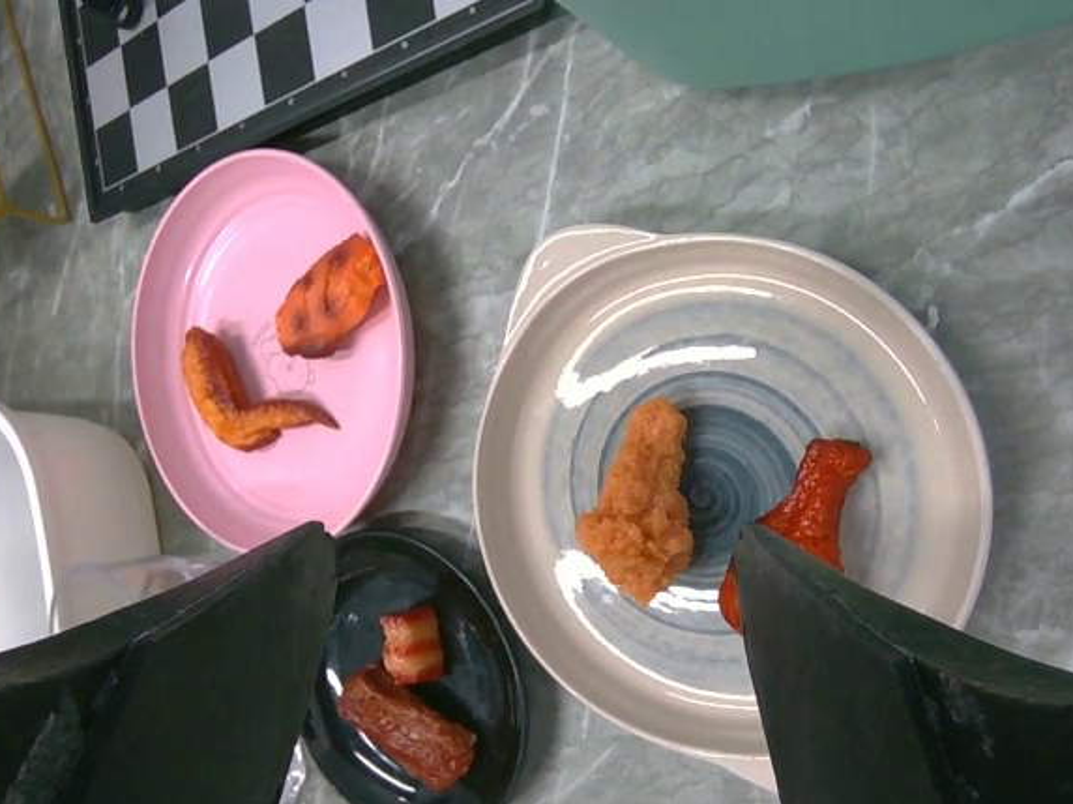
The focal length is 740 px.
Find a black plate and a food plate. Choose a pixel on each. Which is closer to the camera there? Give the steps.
Black plate: pixel (388, 572), depth ≈ 35.1 cm
Food plate: pixel (766, 338), depth ≈ 25.7 cm
Depths: 25.7 < 35.1
Answer: food plate
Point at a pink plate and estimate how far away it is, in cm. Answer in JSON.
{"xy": [259, 216], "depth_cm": 37.9}
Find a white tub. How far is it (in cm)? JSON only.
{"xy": [47, 491], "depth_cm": 38.1}
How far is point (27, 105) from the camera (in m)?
0.494
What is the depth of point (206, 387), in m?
0.384
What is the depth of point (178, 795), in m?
0.089
